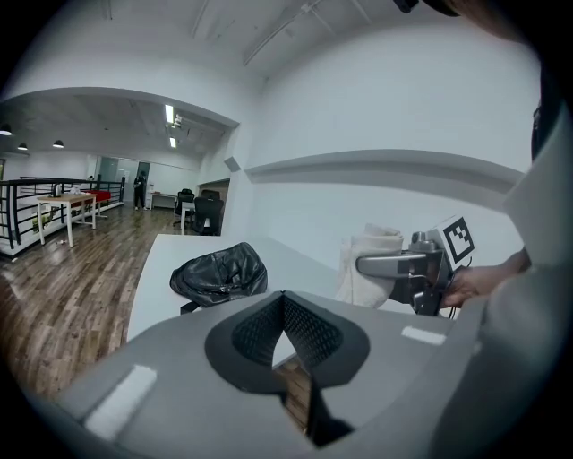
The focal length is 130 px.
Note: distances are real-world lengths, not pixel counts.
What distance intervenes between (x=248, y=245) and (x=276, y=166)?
3.321ft

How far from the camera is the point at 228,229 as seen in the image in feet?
6.02

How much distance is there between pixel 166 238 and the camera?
2.416 feet

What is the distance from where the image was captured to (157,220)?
10.825 feet

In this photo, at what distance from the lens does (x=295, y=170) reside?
1.22 m

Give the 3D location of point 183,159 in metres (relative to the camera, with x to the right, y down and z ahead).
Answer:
(-4.175, -2.895, 4.698)

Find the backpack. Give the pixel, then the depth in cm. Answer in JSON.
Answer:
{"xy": [219, 273], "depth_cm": 46.1}

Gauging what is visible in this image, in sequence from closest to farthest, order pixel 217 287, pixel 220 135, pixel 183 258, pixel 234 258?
pixel 217 287
pixel 234 258
pixel 183 258
pixel 220 135

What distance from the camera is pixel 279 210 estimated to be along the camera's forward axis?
4.398ft

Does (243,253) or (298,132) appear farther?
(298,132)

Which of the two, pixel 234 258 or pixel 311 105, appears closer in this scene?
pixel 234 258

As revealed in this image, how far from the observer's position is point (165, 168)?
14.101ft

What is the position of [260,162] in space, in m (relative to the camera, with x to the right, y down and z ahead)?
(-0.235, -0.698, 1.385)

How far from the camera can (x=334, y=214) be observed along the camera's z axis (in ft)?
2.98

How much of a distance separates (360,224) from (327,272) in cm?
36.3

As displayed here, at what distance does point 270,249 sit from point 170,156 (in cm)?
642.3

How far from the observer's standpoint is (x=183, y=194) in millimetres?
3516

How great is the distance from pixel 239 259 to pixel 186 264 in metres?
0.22

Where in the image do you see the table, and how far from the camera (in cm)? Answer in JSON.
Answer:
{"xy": [159, 269], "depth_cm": 43.0}
